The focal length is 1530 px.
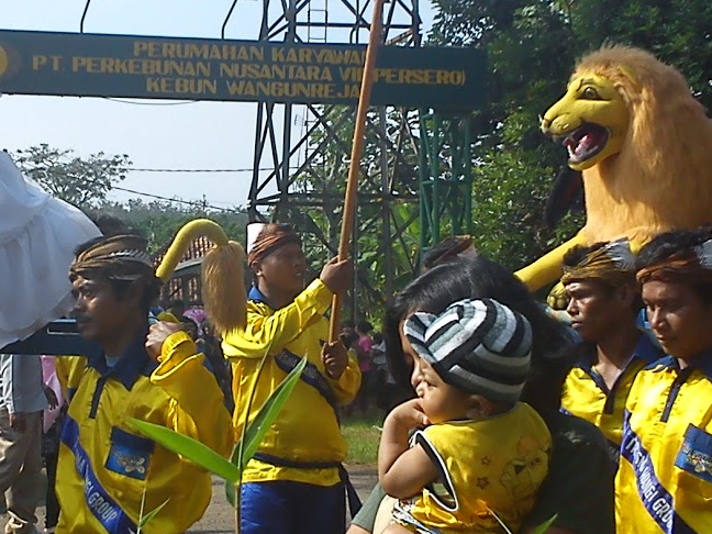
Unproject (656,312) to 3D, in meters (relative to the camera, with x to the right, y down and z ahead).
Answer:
(0.67, 0.10, 3.53)

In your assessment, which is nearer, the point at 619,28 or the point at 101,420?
the point at 101,420

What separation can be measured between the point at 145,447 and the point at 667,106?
2199 millimetres

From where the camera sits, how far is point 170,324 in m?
5.42

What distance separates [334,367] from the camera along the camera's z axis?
5447 mm

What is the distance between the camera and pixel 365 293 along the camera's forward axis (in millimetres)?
17810

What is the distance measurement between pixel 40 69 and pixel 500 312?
1378cm

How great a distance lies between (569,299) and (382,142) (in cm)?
1366

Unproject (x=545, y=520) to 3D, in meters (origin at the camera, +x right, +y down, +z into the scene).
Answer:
(0.31, 0.42, 2.58)

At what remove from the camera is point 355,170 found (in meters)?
4.42

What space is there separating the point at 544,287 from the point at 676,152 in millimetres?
617

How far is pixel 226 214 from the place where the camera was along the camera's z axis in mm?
35106

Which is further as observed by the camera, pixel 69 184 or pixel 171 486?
pixel 69 184

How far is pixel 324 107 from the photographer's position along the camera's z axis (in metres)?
17.0

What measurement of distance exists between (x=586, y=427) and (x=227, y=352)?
2891 millimetres

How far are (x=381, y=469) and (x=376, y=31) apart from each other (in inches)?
76.5

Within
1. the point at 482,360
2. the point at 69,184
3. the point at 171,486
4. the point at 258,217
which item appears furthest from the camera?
the point at 69,184

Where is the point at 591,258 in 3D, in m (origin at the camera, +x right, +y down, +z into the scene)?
(0.63, -0.02, 4.23)

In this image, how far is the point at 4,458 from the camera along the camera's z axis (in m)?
8.85

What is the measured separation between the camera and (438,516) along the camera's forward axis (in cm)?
255

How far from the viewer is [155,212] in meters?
55.5

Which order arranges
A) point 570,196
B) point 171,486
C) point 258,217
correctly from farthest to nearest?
1. point 258,217
2. point 570,196
3. point 171,486

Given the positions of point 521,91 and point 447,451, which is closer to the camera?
point 447,451
